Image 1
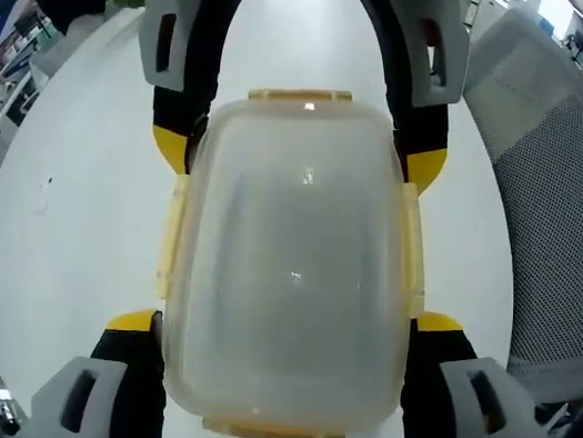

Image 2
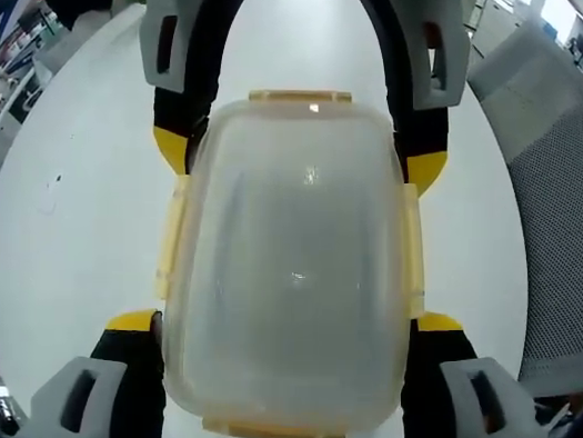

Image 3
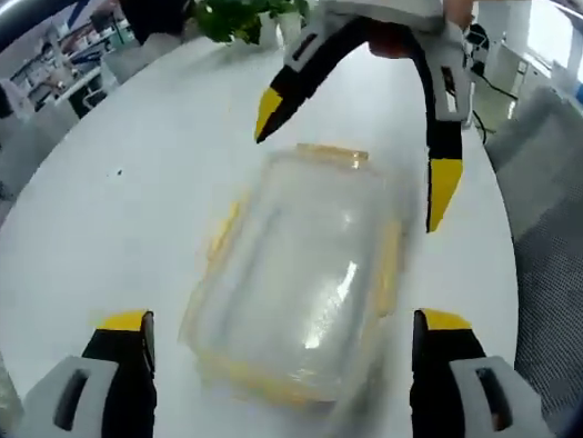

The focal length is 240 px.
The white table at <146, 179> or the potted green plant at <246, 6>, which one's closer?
The white table.
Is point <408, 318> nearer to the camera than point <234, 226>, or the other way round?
Point <408, 318>.
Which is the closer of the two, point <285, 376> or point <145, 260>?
Point <285, 376>.
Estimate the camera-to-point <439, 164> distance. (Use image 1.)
Roughly 9.6 centimetres.
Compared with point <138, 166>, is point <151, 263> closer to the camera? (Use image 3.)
Yep.
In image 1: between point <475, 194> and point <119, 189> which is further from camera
Point <119, 189>.
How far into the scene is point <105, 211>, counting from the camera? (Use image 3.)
Roughly 28.7 centimetres.
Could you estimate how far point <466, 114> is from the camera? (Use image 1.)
Roughly 20.6 centimetres.
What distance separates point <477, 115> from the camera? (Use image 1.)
Roughly 22.5 centimetres.
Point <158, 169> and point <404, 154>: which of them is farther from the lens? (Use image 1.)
Point <158, 169>.
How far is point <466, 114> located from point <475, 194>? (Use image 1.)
Roughly 11.5 centimetres.
